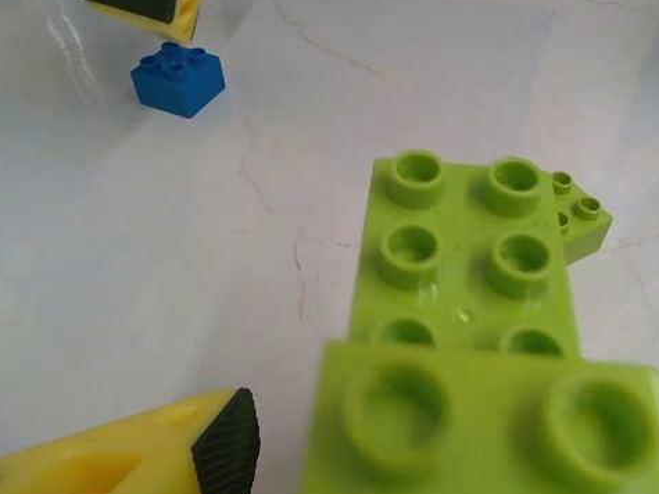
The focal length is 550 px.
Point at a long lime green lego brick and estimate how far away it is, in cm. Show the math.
Position in the image: (462, 267)
Opposite edges: (363, 243), (564, 259)
Span in pixels = sqrt((564 - 363)^2 + (259 - 243)^2) = 202 px
True span: about 2.7 cm
Distance from the camera = focal length * true span / span in pixels = 550 * 2.7 / 202 = 7.4 cm
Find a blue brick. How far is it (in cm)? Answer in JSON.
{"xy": [176, 79], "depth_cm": 26.1}
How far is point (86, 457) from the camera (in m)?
0.070
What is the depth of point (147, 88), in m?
0.268
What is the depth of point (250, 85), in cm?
29.5
